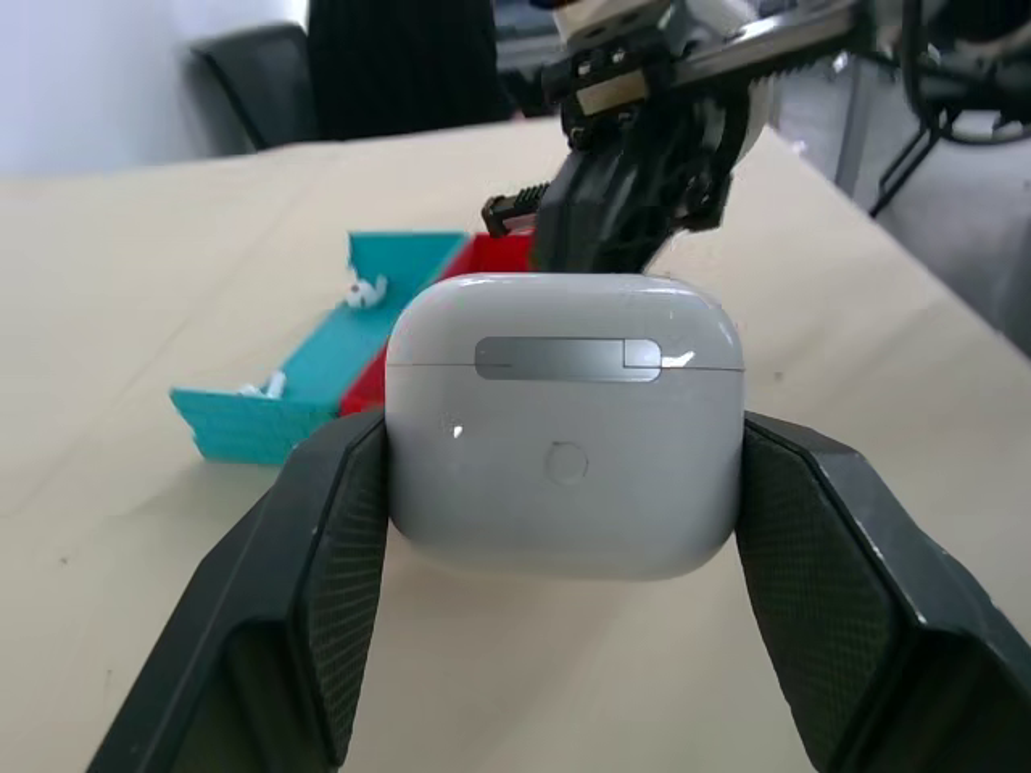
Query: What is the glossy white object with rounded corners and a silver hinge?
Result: An earbud charging case
Query: width of the case at (566, 427) (inches)? Leave out the unit.
Result: 2.0
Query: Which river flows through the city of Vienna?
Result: The Danube flows through Vienna.
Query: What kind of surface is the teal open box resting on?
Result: A pale, cream-coloured tabletop
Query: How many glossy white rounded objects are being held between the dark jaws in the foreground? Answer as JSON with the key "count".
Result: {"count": 1}
